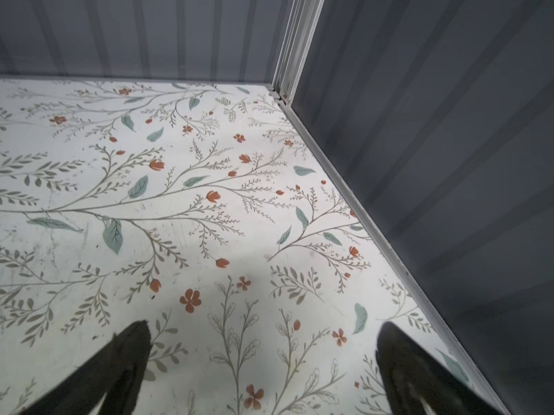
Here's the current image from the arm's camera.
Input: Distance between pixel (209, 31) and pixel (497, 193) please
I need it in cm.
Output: 43.1
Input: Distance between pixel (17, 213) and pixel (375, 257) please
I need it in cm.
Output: 34.5
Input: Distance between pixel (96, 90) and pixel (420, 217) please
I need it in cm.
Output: 45.5
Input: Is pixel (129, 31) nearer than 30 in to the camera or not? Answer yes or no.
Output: Yes.
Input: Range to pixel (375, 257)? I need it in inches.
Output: 10.6
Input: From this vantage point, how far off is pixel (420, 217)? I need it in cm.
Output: 30.2
